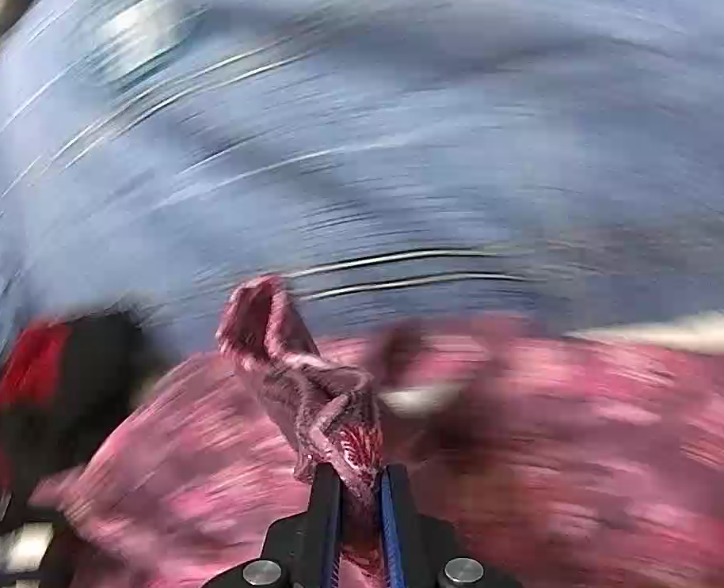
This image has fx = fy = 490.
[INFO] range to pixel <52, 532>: 0.200 metres
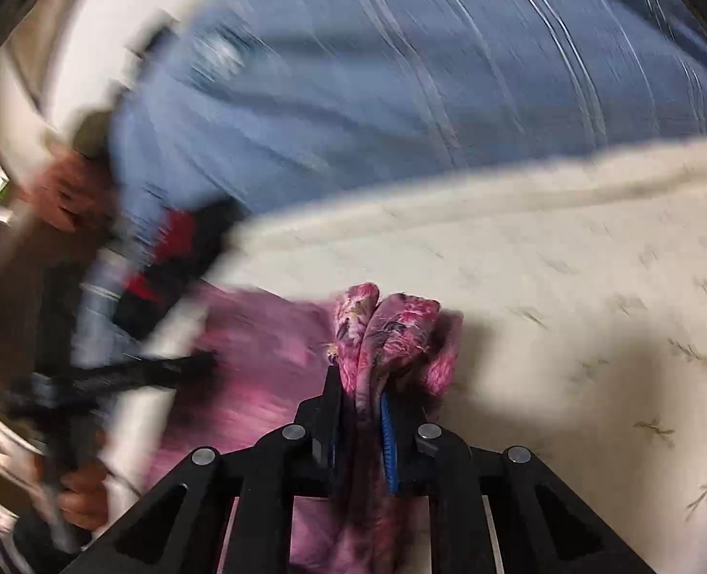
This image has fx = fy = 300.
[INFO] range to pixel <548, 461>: 0.095 metres
